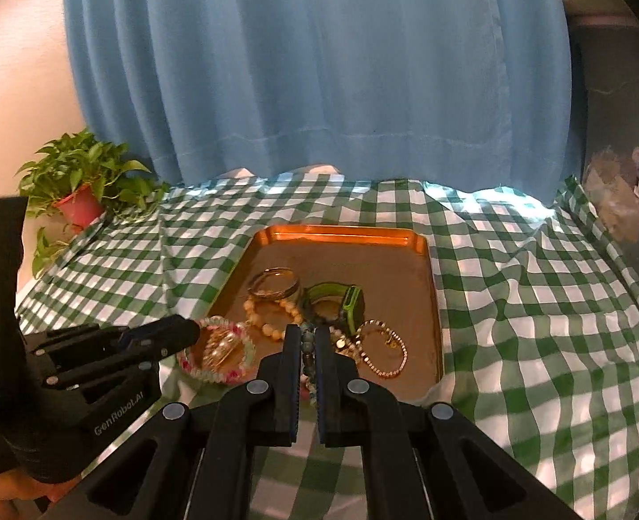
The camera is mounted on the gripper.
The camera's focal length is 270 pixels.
Do you have the red pot in sight? Write 1 for yes and 0 for no. 1
If I'm looking through this camera, how far away is the surface at (369, 270)? Report lengths in centimetres. Leave out the unit. 34.1
